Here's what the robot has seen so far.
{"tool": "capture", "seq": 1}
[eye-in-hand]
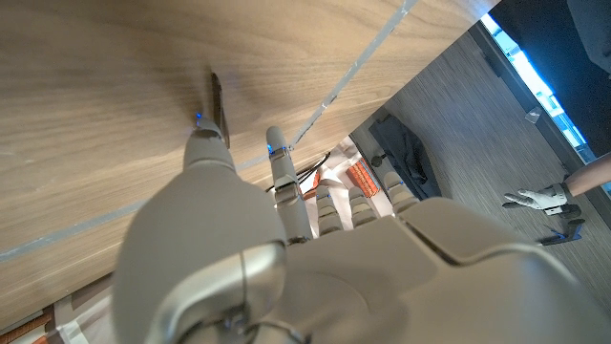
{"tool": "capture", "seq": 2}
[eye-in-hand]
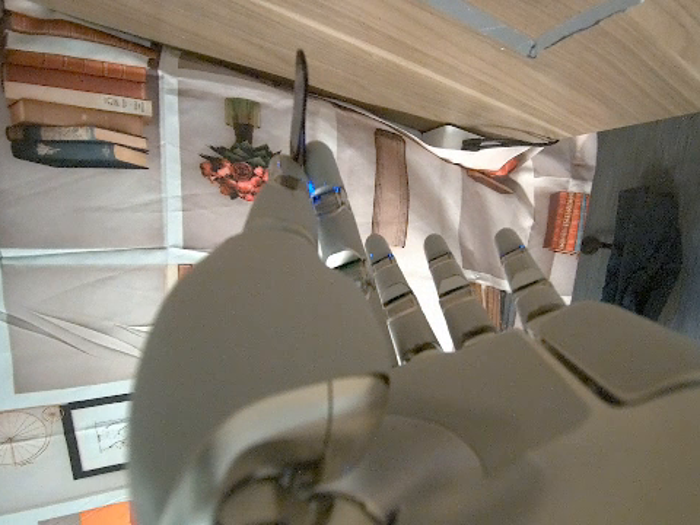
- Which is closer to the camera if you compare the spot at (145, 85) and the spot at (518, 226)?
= spot at (145, 85)
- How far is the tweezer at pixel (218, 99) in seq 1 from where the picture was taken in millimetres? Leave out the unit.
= 125
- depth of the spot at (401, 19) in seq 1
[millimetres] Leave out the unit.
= 168
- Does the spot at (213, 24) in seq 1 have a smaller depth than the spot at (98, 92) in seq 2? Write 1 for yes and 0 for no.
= 1
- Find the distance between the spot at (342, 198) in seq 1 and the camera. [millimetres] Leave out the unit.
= 624
